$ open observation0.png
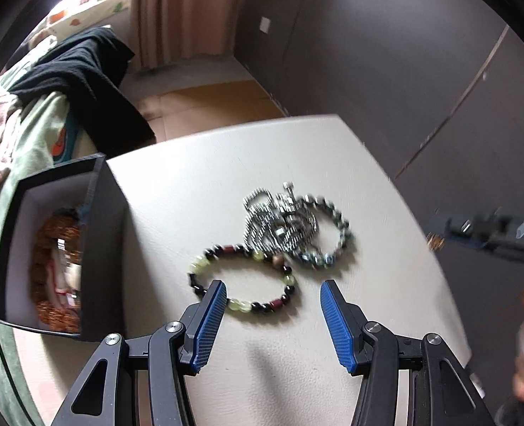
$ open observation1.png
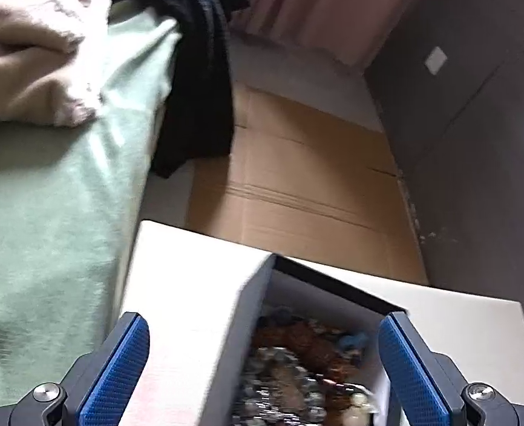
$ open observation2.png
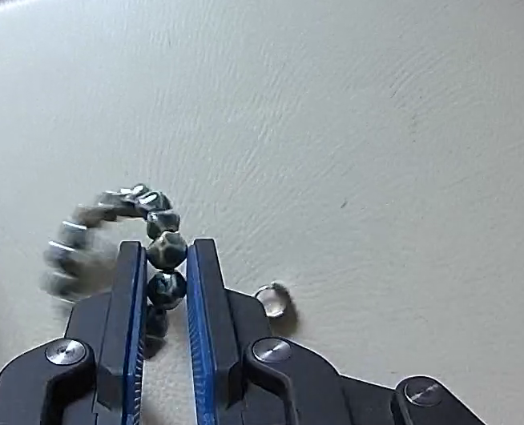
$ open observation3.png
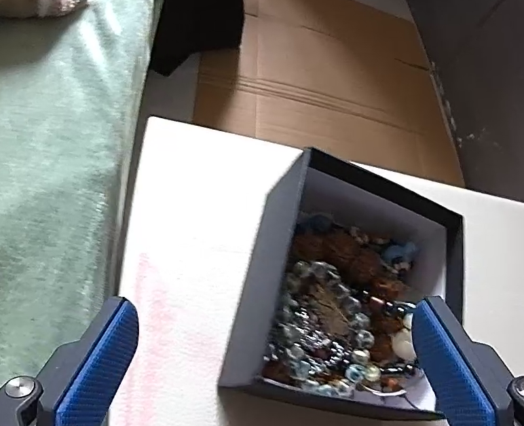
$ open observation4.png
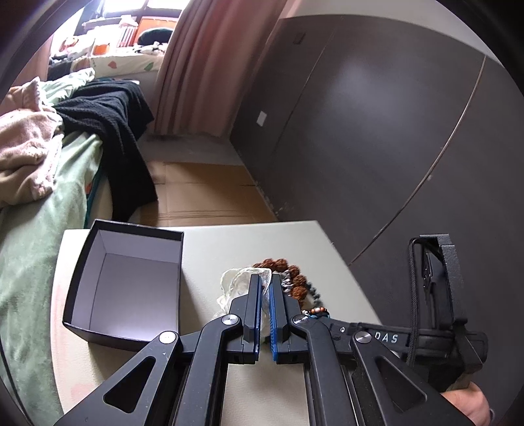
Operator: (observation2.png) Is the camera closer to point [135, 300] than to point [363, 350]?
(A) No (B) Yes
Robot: B
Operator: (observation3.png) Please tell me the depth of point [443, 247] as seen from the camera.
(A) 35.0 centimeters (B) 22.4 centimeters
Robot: B
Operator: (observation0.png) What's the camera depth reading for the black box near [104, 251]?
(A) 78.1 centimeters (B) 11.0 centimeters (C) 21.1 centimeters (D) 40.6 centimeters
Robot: B
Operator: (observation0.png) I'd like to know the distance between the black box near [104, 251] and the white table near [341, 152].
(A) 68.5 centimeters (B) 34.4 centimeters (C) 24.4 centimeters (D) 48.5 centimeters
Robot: C
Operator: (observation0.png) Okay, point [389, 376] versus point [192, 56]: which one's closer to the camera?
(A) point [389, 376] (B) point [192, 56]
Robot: A
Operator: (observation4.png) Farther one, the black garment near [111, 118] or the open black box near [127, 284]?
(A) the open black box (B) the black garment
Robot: B
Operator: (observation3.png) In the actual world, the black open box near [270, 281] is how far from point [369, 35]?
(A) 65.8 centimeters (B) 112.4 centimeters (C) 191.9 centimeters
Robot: B
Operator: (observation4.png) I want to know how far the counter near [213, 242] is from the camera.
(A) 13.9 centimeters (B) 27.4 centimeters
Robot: B
